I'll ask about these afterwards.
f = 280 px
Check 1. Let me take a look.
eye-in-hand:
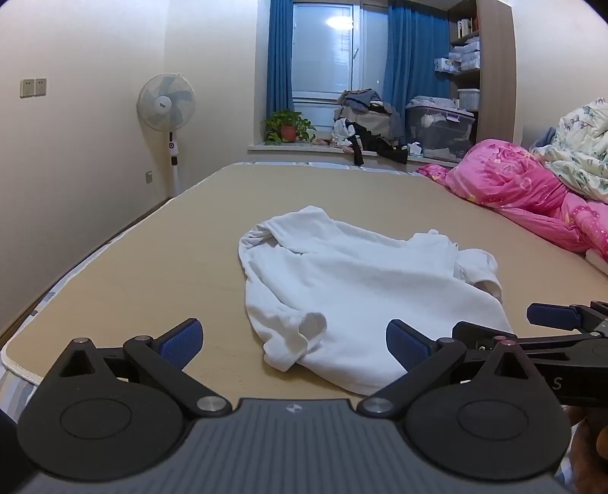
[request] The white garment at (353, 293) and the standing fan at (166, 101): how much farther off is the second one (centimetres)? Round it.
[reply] About 119 centimeters.
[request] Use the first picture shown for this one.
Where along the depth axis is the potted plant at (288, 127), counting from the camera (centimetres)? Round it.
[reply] 239 centimeters or so.
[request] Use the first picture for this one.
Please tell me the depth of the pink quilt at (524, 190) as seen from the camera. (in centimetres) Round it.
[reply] Around 92 centimeters.
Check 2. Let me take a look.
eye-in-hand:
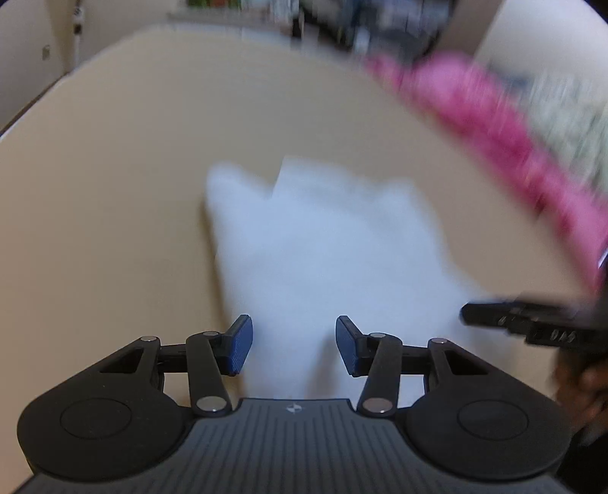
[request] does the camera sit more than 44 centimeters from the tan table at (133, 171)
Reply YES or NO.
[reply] NO
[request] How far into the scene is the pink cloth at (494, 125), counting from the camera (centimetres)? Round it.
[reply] 88 centimeters.
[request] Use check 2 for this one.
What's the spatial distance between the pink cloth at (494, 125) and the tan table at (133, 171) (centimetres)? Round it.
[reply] I'd say 125 centimeters.
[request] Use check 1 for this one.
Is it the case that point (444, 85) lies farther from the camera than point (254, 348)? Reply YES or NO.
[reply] YES
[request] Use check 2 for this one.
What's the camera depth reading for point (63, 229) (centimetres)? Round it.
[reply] About 22 centimeters from the camera.
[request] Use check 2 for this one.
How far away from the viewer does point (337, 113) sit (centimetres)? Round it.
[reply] Maybe 65 centimeters.
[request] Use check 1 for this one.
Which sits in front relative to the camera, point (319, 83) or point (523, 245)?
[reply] Closer: point (523, 245)
